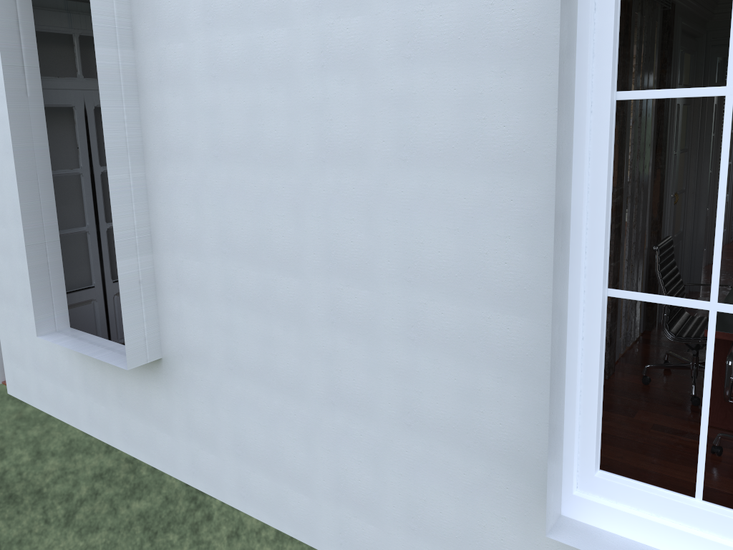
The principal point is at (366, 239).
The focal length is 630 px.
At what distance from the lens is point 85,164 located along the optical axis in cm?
466

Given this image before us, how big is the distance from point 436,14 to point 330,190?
0.78 metres

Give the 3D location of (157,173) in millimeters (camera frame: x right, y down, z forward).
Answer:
(-1044, -328, 3160)

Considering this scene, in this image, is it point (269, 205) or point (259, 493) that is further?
point (259, 493)

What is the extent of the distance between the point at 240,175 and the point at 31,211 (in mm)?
1681

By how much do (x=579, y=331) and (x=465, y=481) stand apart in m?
0.83

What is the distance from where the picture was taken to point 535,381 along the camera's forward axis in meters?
2.10

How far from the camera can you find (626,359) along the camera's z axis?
5.00 metres

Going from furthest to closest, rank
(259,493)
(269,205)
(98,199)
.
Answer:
(98,199) > (259,493) > (269,205)

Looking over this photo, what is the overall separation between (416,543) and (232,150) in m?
1.81

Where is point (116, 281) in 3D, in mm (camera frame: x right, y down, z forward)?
(-1955, 330, 4954)

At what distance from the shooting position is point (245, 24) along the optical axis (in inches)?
103

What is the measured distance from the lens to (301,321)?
8.91 feet

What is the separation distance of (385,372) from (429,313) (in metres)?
0.34

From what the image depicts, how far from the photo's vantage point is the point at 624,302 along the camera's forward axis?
499cm

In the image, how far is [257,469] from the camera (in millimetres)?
3065

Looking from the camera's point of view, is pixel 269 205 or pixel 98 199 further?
pixel 98 199

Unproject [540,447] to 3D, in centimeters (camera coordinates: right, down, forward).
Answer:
(58, 70, 213)

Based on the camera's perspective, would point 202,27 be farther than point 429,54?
Yes

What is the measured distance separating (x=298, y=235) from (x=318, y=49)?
2.45 feet

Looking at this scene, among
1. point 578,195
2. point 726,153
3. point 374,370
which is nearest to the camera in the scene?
point 726,153

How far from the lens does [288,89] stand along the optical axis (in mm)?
2544

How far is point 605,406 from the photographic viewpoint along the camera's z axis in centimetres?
420
